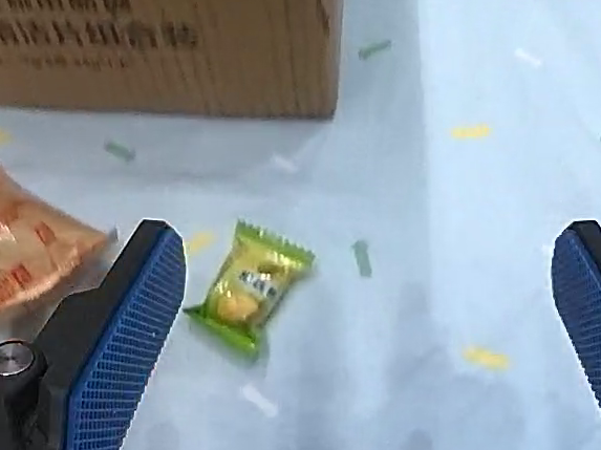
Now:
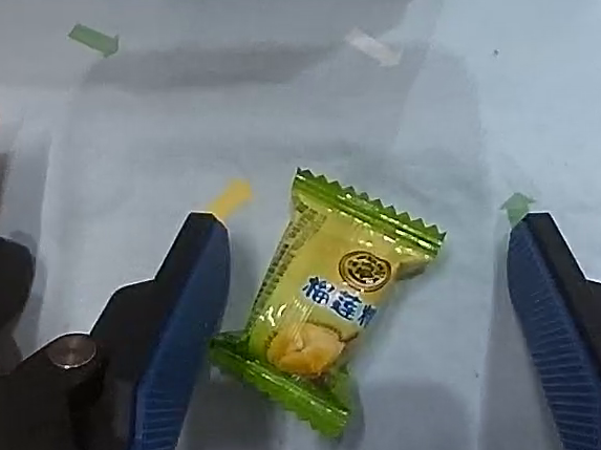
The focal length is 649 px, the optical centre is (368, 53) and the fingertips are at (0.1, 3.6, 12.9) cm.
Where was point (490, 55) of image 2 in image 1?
[351, 166]
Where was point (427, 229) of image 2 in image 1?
[307, 254]
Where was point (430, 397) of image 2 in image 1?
[306, 348]
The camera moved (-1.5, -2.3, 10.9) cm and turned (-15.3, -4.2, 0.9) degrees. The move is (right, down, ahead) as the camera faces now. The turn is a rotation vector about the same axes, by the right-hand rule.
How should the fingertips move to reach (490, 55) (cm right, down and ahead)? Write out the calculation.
In image 1: (351, 166)
Lens distortion: small
With the camera's turn undone = (351, 166) rotated by (15.3, 4.2, -0.9) degrees = (399, -9)
Shift in x = 399 - 490 = -91 px
Pixels from centre = 399 - 368 = 31 px
Depth = (focal length * move right - pixels from centre * move ahead) / shift = (649 * (-1.5) - 31 * 10.9) / (-91) = (-973.5 - 337.9) / (-91) = -1311.4 / (-91) = 14.4 cm
Right of the camera = (x - centre x) * depth / focal length = (490 - 368) * 14.4 / 649 = 2.7 cm
Down from the camera = (y - centre y) * depth / focal length = (55 - 53) * 14.4 / 649 = 0.0 cm
Offset = (right, down, depth) - fingertips = (2.7, 0.0, 14.4) - (0.1, 3.6, 12.9) = (2.6, -3.6, 1.5) cm
Between the fingers? no
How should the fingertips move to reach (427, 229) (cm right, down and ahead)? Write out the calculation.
In image 1: (307, 254)
Lens distortion: small
With the camera's turn undone = (307, 254) rotated by (15.3, 4.2, -0.9) degrees = (358, 75)
Shift in y = 75 - 229 = -154 px
Pixels from centre = 75 - 53 = 22 px
Depth = (focal length * move down - pixels from centre * move ahead) / shift = (649 * (-2.3) - 22 * 10.9) / (-154) = (-1492.7 - 239.8) / (-154) = -1732.5 / (-154) = 11.2 cm
Right of the camera = (x - centre x) * depth / focal length = (427 - 368) * 11.2 / 649 = 1.0 cm
Down from the camera = (y - centre y) * depth / focal length = (229 - 53) * 11.2 / 649 = 3.0 cm
Offset = (right, down, depth) - fingertips = (1.0, 3.0, 11.2) - (0.1, 3.6, 12.9) = (0.9, -0.6, -1.7) cm
Between the fingers? yes
